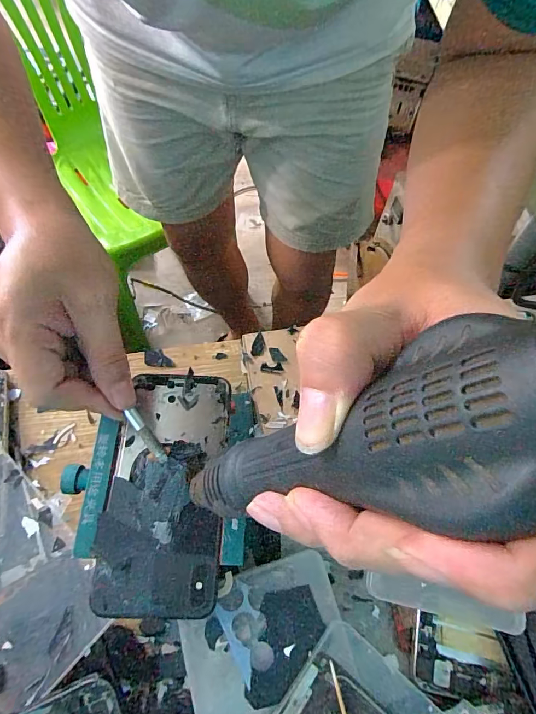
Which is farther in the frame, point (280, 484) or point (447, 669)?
point (447, 669)

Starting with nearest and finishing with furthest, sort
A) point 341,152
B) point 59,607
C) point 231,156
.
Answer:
point 59,607, point 341,152, point 231,156

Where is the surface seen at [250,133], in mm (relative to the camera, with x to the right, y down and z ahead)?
(-21, -270, 480)

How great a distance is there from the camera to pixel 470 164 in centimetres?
23.4

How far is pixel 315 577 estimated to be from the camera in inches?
10.66

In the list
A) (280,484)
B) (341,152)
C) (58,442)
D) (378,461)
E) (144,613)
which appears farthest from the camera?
(341,152)

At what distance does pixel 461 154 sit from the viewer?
0.243 metres

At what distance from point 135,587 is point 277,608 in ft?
0.299

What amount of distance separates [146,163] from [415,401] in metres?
0.565

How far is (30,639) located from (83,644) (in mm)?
34

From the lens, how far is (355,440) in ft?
0.367

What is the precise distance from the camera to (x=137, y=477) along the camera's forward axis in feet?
0.881

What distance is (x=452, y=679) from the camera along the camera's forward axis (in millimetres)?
269

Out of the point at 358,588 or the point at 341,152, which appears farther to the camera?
the point at 341,152

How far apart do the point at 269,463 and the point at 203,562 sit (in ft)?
0.446

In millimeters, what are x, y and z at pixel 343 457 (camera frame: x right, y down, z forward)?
(22, 30, 117)

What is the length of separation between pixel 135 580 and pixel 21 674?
3.87 inches

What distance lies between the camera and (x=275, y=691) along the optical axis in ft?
0.780

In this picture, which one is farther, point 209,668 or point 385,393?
point 209,668

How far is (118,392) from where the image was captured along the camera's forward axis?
0.251 meters

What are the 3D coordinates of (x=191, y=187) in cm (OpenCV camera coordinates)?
(-11.2, -24.9, 58.2)

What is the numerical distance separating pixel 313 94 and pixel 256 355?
31.7 cm

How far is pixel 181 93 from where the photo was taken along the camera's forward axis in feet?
1.499
